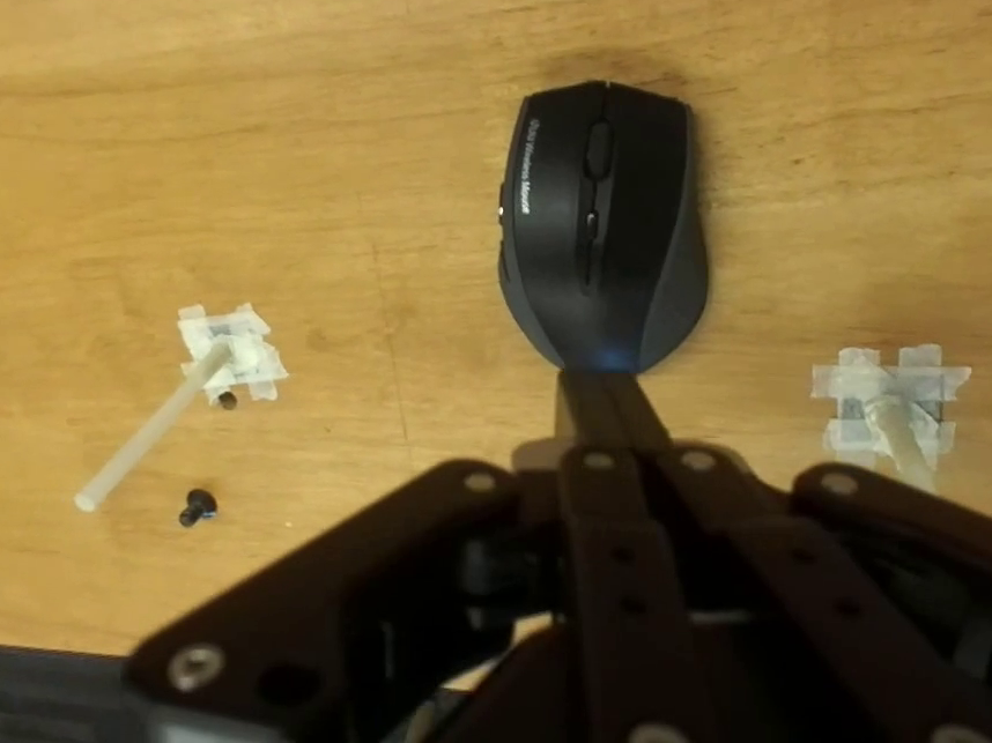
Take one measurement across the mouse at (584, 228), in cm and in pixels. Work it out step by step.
Real size ≈ 6.5 cm
Opposite edges: (502, 230), (702, 226)
Size in pixels = √((702 − 502)² + (230 − 226)²) = 200 px
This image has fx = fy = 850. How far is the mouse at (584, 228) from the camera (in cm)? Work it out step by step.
Depth = focal length × real size / size in pixels = 850 × 6.5 / 200 = 27.6 cm
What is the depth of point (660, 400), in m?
0.319
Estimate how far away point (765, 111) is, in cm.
27.2
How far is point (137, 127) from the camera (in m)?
0.337
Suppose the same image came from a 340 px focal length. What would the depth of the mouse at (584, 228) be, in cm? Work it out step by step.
Depth = focal length × real size / size in pixels = 340 × 6.5 / 200 = 11.1 cm
